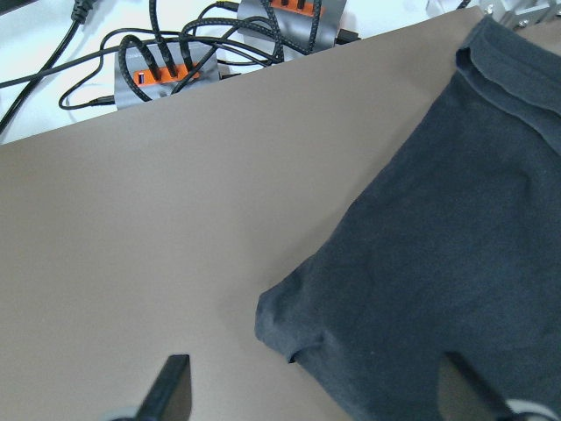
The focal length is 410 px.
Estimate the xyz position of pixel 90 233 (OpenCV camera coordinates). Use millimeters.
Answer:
(-141, 16, 303)

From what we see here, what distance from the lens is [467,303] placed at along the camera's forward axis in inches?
10.65

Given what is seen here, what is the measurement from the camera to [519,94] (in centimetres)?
29.4

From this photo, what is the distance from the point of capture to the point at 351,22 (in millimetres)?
394

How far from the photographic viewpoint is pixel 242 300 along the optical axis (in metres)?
0.283

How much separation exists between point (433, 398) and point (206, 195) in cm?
20.7

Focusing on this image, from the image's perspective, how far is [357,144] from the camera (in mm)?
313

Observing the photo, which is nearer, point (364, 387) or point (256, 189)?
point (364, 387)

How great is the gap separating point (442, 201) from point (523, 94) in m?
0.100

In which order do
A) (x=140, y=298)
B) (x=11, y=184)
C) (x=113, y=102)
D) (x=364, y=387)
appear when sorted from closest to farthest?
(x=364, y=387), (x=140, y=298), (x=11, y=184), (x=113, y=102)

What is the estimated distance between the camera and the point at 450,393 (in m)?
0.120

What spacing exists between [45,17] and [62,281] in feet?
0.963

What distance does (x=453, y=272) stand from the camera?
0.275 metres

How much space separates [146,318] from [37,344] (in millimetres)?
76

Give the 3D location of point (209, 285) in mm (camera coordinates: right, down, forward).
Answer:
(-51, 51, 287)

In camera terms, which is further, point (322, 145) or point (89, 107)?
point (89, 107)

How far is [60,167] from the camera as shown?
318mm

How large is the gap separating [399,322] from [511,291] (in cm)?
7.8

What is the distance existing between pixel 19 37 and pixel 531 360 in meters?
0.529

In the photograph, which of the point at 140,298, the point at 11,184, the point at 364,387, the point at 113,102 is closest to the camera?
the point at 364,387

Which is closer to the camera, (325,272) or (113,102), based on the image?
(325,272)

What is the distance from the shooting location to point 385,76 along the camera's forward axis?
1.072 ft

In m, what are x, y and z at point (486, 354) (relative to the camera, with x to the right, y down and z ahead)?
(0.132, 0.092, 0.262)
